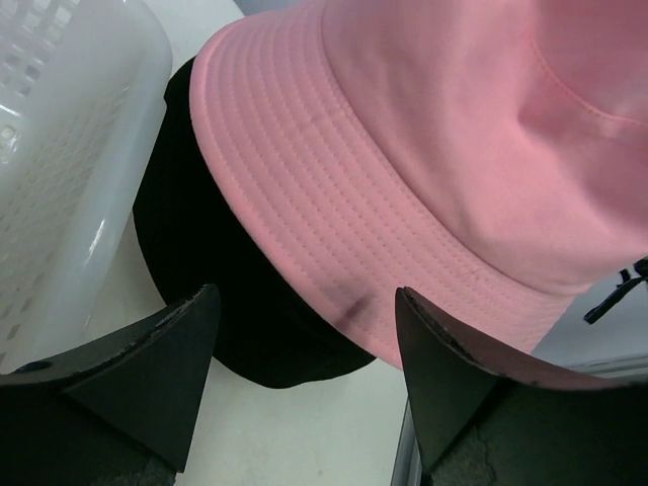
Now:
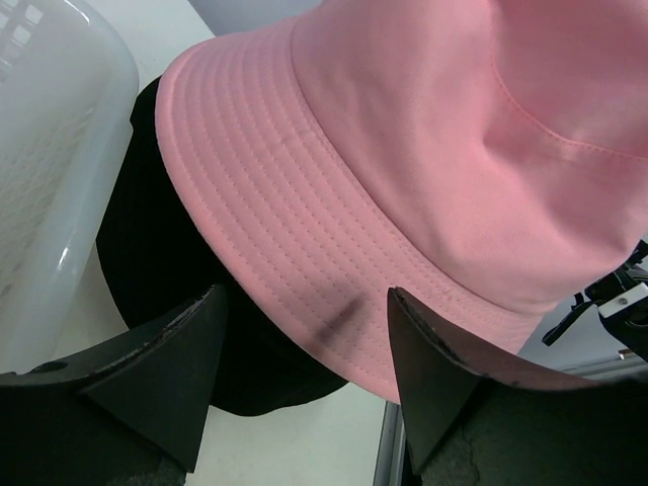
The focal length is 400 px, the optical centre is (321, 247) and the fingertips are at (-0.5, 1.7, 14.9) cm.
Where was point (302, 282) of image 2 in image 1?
[330, 259]
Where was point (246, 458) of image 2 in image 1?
[271, 430]
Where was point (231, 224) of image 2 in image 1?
[261, 202]
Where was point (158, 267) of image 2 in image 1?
[191, 242]
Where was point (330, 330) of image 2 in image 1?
[357, 307]
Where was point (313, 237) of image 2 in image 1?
[341, 215]
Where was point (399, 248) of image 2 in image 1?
[427, 227]
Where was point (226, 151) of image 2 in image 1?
[257, 130]
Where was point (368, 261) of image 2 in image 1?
[395, 240]
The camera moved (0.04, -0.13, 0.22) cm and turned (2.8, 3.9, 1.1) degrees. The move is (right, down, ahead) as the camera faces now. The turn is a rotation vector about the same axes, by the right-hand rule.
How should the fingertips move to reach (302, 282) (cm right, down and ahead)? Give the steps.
Same point in image 1: (330, 259)
Lens distortion: small
With the camera's turn undone = (330, 259) rotated by (-2.8, -3.9, -1.1) degrees = (303, 279)
Disparity in y = 279 − 282 = -3 px, too small to triangulate
Depth by eye ≈ 15.8 cm
Right of the camera = (x − centre x) × depth / focal length = (302 − 321) × 15.8 / 400 = -0.8 cm
Down from the camera = (y − centre y) × depth / focal length = (282 − 247) × 15.8 / 400 = 1.4 cm
From the fingertips = (right, down, depth) − fingertips = (-0.8, 1.4, 15.8) − (-0.5, 1.7, 14.9) = (-0.3, -0.3, 0.9) cm
Would the fingertips close on that exact spot? maybe
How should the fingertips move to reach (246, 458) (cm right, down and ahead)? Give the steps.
Same point in image 1: (271, 430)
Lens distortion: small
With the camera's turn undone = (271, 430) rotated by (-2.8, -3.9, -1.1) degrees = (245, 458)
Disparity in x = 245 − 246 = -1 px, too small to triangulate
Depth by eye ≈ 29.7 cm
Right of the camera ≈ -5.7 cm
Down from the camera ≈ 15.8 cm
From the fingertips = (right, down, depth) − fingertips = (-5.7, 15.8, 29.7) − (-0.5, 1.7, 14.9) = (-5.2, 14.1, 14.8) cm
Would the fingertips close on that exact spot? no
